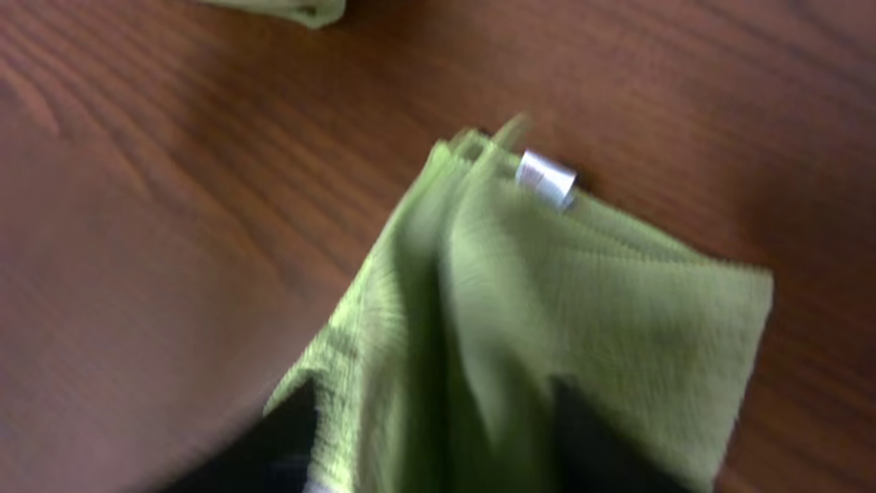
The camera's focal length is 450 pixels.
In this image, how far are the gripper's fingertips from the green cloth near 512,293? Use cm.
8.2 centimeters

